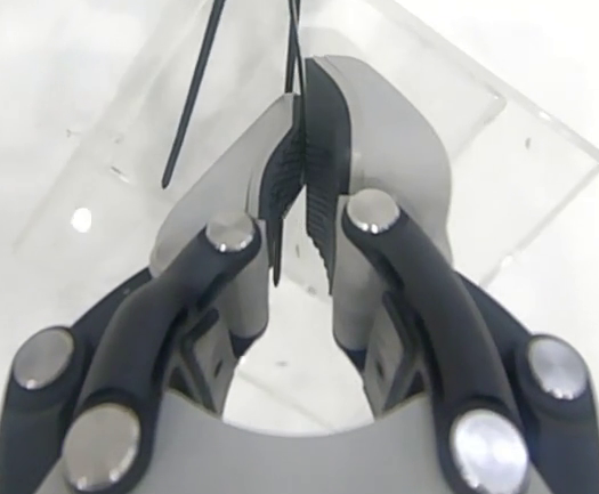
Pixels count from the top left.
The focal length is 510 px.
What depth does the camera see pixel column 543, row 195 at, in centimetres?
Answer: 16.1 centimetres
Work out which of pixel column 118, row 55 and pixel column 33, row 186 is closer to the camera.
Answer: pixel column 118, row 55
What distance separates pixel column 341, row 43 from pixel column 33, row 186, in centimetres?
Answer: 10.4 centimetres
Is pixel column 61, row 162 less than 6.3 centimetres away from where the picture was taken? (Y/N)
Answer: N
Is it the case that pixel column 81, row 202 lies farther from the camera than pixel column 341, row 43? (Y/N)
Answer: Y
